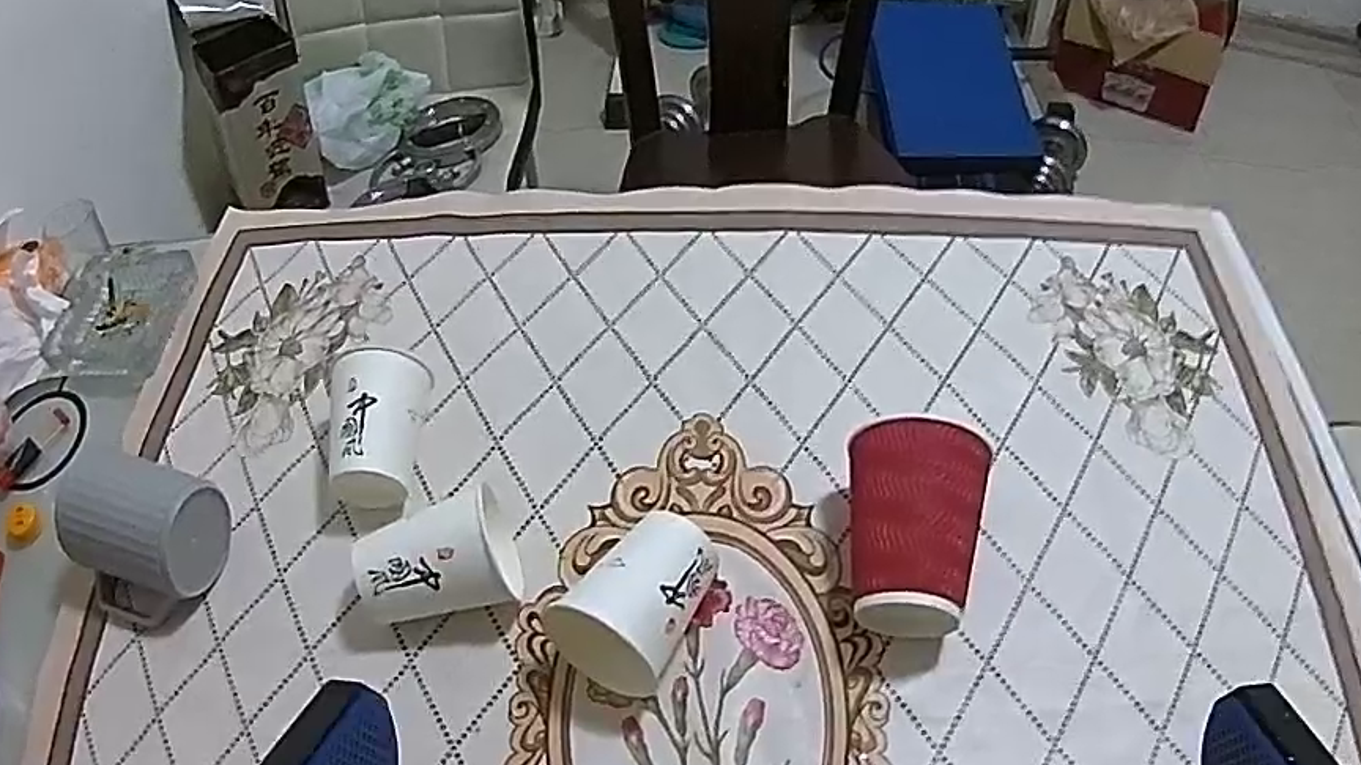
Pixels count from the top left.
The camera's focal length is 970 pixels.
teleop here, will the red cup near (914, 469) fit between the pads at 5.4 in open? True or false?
True.
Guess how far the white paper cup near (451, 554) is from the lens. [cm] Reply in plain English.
Seen from the camera, the white paper cup near (451, 554) lies at a depth of 49.9 cm.
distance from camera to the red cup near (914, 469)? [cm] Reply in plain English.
The camera sees the red cup near (914, 469) at a depth of 53.3 cm.
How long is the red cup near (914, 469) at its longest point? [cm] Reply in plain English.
The maximum extent of the red cup near (914, 469) is roughly 12.2 cm.
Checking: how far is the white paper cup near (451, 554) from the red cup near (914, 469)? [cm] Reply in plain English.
Measured point to point, the white paper cup near (451, 554) and the red cup near (914, 469) are 25.8 cm apart.
